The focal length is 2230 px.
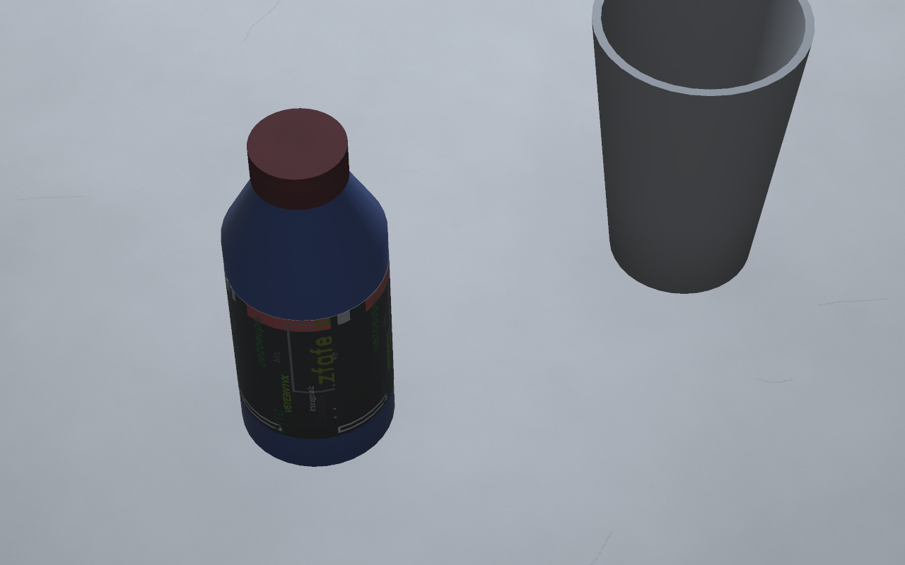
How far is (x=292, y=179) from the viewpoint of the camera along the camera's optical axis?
25.68 inches

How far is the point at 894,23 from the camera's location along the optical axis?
88.2 cm

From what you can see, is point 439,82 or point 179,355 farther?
point 439,82

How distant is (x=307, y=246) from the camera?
26.31 inches

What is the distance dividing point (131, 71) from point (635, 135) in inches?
9.12

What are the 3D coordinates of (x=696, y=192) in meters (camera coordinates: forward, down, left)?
(0.741, -0.030, -0.081)

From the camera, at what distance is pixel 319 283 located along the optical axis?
2.209 ft

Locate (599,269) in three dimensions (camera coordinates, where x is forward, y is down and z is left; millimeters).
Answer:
(796, -5, -52)

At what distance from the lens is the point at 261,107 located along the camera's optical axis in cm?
85.2

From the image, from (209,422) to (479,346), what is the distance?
0.317ft

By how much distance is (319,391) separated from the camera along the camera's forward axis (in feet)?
2.33

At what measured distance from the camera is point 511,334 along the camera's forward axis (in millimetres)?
776

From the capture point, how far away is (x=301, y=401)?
0.71 m

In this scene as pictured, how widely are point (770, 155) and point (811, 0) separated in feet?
0.55

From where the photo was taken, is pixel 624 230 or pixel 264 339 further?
pixel 624 230

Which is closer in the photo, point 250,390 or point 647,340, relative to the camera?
point 250,390

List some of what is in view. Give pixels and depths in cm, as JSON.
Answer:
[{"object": "bottle", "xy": [309, 295], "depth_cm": 67.5}]

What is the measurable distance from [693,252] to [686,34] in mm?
75
